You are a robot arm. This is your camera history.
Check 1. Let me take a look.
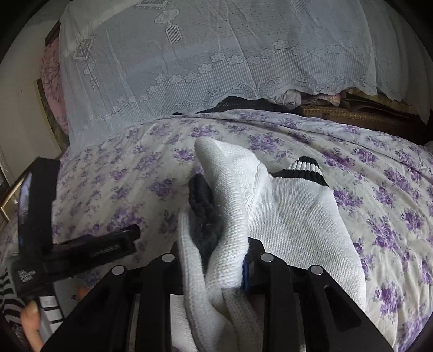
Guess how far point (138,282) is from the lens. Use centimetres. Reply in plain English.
6.2 centimetres.
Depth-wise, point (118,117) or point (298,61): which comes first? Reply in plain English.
Point (298,61) is closer to the camera.
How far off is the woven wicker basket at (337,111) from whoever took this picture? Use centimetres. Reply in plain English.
Roughly 42.0 centimetres.
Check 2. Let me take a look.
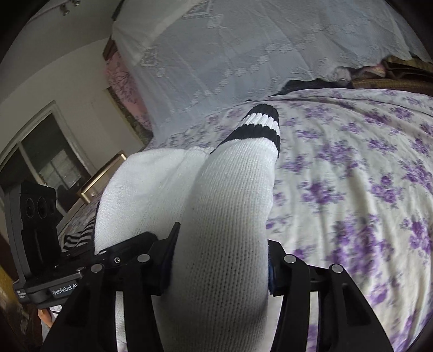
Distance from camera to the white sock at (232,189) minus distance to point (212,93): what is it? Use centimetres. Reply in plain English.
Around -66.3 centimetres, I think.
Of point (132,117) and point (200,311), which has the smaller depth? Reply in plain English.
Going with point (200,311).
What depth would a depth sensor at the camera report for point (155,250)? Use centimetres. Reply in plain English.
It's roughly 8.4 centimetres from the lens.
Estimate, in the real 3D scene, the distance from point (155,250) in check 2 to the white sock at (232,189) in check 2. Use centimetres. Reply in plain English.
Around 5.7 centimetres.
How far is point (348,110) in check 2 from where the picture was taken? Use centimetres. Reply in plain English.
I'd estimate 26.6 centimetres.
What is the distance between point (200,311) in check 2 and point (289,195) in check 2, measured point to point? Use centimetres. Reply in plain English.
It's about 18.0 centimetres.
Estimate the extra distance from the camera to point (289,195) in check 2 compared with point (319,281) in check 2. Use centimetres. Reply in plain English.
I'd say 14.1 centimetres.
